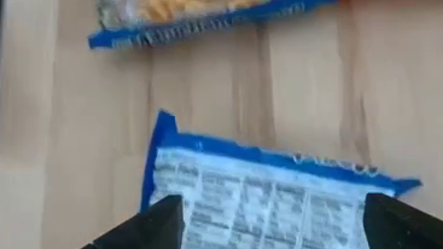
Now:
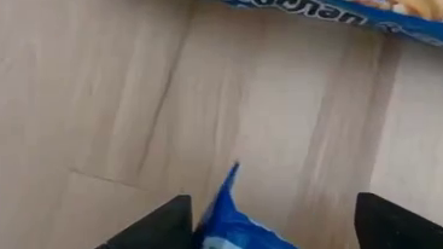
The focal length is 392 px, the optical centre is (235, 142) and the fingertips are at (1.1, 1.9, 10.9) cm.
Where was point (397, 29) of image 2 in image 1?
[245, 17]
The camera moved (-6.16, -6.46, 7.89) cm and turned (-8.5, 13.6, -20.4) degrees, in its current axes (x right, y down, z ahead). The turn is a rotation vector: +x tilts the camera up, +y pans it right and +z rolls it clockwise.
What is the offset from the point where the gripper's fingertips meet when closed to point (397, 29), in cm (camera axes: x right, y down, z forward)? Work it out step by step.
Same point in image 1: (245, 17)
Lens distortion: small
Without the rotation = (245, 17) rotated by (8.5, -13.6, 20.4) degrees = (208, -56)
Shift in x = 208 - 397 = -189 px
Pixels from centre = 208 - 235 = -27 px
Depth = (focal length * move right - pixels from centre * move ahead) / shift = (392 * (-6.16) - (-27) * 7.89) / (-189) = (-2414.72 - (-213.03)) / (-189) = -2201.69 / (-189) = 11.6 cm
Right of the camera = (x - centre x) * depth / focal length = (397 - 235) * 11.6 / 392 = 4.8 cm
Down from the camera = (y - centre y) * depth / focal length = (29 - 142) * 11.6 / 392 = -3.3 cm
Offset = (right, down, depth) - fingertips = (4.8, -3.3, 11.6) - (1.1, 1.9, 10.9) = (3.7, -5.2, 0.7) cm
Is that point where the fingertips would close? no
